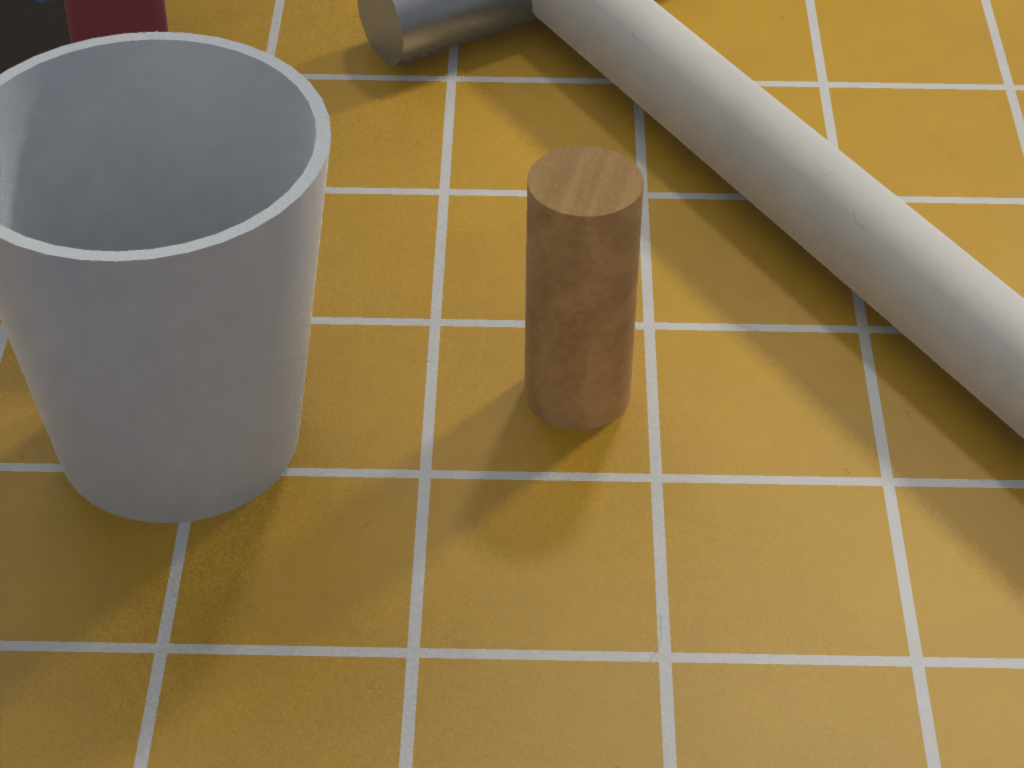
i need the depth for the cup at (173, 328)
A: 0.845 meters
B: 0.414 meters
B
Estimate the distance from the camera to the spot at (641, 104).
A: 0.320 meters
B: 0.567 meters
B
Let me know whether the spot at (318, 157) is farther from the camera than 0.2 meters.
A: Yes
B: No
A
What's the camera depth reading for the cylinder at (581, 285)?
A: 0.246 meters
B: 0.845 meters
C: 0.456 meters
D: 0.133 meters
C
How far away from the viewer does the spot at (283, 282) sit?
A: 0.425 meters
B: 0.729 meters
A
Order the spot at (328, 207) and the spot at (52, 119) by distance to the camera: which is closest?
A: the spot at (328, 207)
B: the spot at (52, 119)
B
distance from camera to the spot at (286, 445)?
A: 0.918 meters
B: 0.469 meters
B
